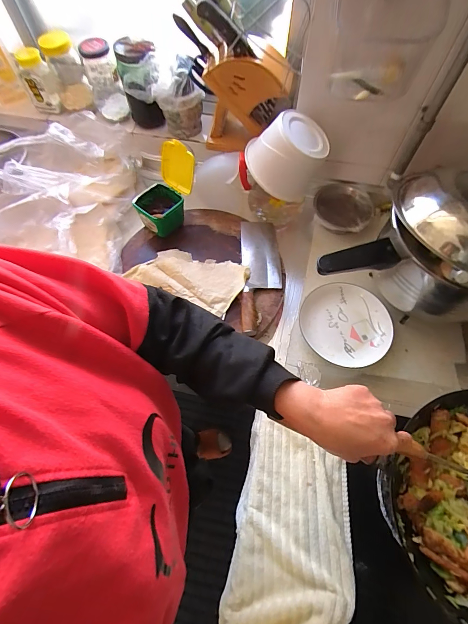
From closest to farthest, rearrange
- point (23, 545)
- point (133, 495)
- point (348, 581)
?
point (23, 545) → point (133, 495) → point (348, 581)

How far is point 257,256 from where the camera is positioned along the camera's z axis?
75.3 centimetres

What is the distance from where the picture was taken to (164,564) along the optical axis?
10.33 inches

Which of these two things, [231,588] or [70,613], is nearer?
[70,613]

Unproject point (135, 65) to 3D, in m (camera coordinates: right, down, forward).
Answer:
(-0.226, -0.567, 0.719)

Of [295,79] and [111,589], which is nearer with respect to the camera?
[111,589]

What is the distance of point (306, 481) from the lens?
22.53 inches

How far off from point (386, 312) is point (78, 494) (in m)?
0.684

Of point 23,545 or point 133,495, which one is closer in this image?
point 23,545

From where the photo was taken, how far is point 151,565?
0.245m

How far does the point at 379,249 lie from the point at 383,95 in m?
0.314

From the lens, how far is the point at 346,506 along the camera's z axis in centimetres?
55.6

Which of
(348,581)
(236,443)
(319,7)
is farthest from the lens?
(236,443)

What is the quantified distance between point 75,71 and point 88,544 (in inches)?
42.82

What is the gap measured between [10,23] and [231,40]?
2.053 ft

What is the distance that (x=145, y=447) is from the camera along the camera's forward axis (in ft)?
0.937

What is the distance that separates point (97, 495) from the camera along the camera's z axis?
8.31 inches

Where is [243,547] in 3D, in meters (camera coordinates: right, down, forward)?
(0.016, 0.406, 0.539)

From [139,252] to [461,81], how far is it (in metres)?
0.749

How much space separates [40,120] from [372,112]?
2.899 feet

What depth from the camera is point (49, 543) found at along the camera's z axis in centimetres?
17.1

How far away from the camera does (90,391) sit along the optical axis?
251 millimetres

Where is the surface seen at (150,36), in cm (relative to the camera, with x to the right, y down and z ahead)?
(-20.0, -66.2, 75.1)
